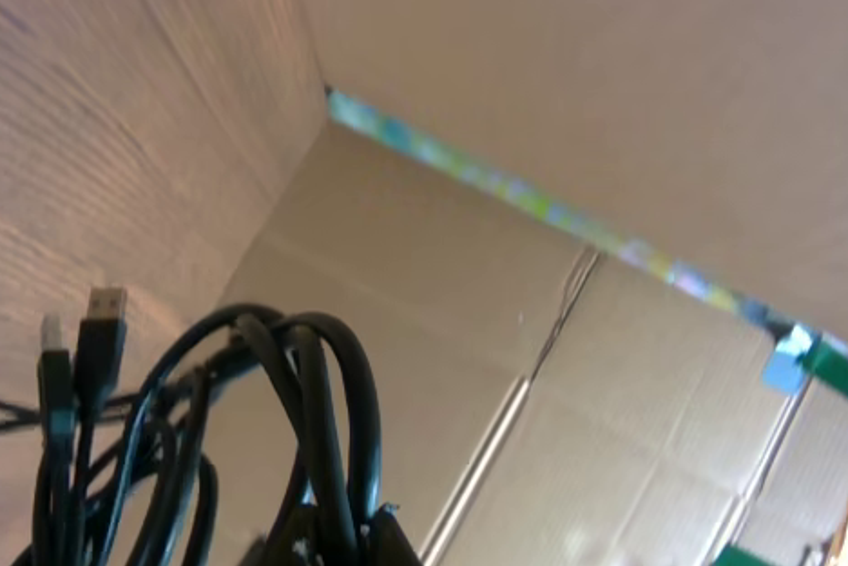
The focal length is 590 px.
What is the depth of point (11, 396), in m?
0.553
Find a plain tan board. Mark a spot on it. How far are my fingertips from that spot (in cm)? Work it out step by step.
Where the fingertips would meet: at (349, 536), depth ≈ 9.5 cm
Plain tan board: at (626, 465), depth ≈ 76.7 cm
Forward = object depth − fingertip depth = 76.7 − 9.5 = 67.2 cm
Right of the fingertips ≈ 35.5 cm
Down from the fingertips ≈ 14.7 cm
Straight-line distance = √(forward² + right² + down²) = √(67.2² + 35.5² + 14.7²) = 77.4 cm
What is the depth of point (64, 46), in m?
0.419
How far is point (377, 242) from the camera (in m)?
0.859
